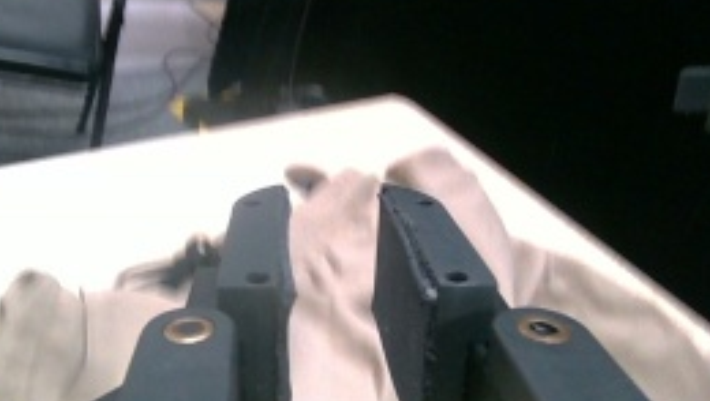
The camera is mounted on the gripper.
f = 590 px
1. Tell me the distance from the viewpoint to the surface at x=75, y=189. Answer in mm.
397 millimetres
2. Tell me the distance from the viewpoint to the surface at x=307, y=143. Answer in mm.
574 millimetres
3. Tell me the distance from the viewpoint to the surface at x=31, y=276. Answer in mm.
309 millimetres
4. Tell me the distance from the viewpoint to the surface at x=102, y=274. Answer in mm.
353 millimetres
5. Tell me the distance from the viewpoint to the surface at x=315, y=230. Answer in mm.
454 millimetres
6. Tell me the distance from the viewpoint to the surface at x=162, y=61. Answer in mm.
1950 millimetres
